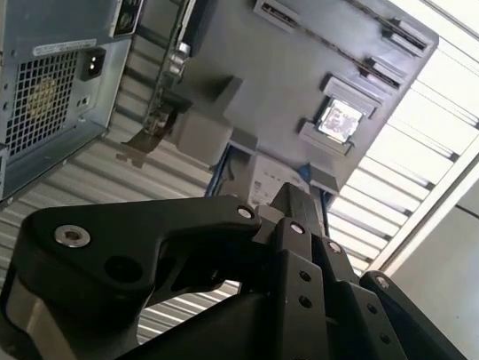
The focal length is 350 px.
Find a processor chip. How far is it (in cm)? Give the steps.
Position in the image: (341, 119)
Endpoints: (330, 137), (348, 105)
Size in pixels = sqrt((348 - 330)**2 + (137 - 105)**2) = 37 px
Physical size ~ 3.4 cm
Depth = focal length * physical size / size in pixels = 350 * 3.4 / 37 = 32.2 cm
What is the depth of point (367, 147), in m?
0.360
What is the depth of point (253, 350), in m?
0.071
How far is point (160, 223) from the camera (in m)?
0.087
